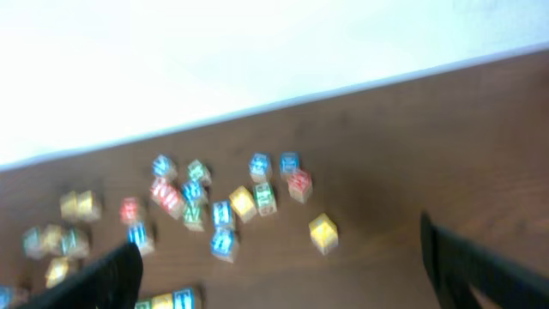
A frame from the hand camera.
For the block @ (322, 228), is its width over 0.022 metres? Write 1 for yes and 0 for no.
1
how far away is the block @ (322, 228) from the camera in this shot
0.402 metres
